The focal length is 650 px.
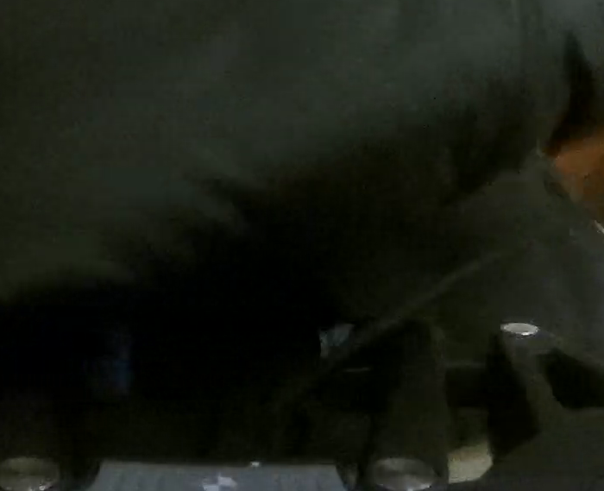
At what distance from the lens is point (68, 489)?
0.06m

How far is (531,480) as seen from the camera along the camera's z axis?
6.5 centimetres

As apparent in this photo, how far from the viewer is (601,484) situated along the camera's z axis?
0.06 m

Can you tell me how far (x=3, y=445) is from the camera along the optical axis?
0.216 ft

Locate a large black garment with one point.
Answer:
(191, 9)
